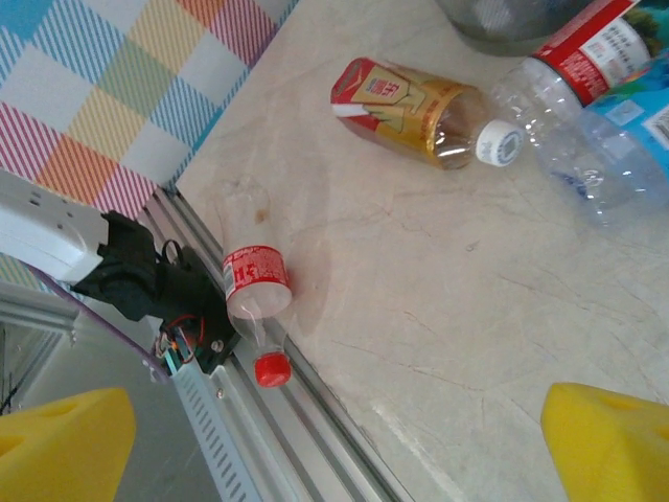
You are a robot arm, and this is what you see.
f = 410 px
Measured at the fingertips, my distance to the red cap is 25.6 centimeters.
